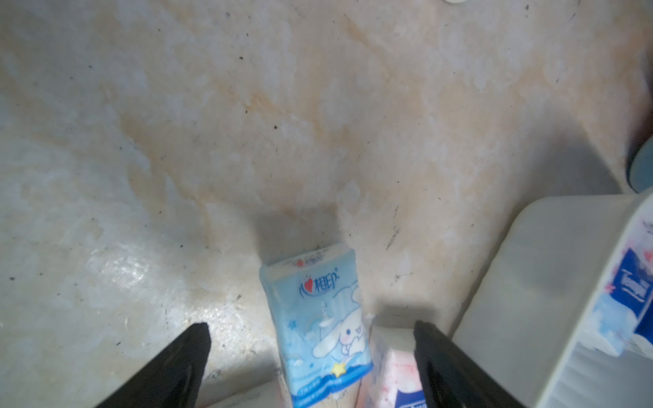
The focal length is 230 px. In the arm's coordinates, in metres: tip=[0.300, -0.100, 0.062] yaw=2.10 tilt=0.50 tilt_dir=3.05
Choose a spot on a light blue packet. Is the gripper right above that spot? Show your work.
Light blue packet: at (315, 301)
Where the gripper would land: (307, 314)
Gap right in the picture ≈ 0.004 m
Gap up in the picture ≈ 0.006 m
Picture right, in the arm's axes = (cos(yaw), sin(yaw)) = (cos(2.10), sin(2.10)) = (-0.505, 0.863)
Picture up, in the arm's axes = (-sin(yaw), cos(yaw)) = (-0.863, -0.505)
Move = gap right × picture right + gap up × picture up = 0.004 × (-0.505, 0.863) + 0.006 × (-0.863, -0.505) = (-0.007, 0.000) m
New position = tip + move = (0.300, -0.100) + (-0.007, 0.000) = (0.293, -0.100) m
Distance to move = √((-0.007)² + 0.000²) = 0.007 m
Lined up (within 0.02 m)? 0.007 < 0.02, so yes
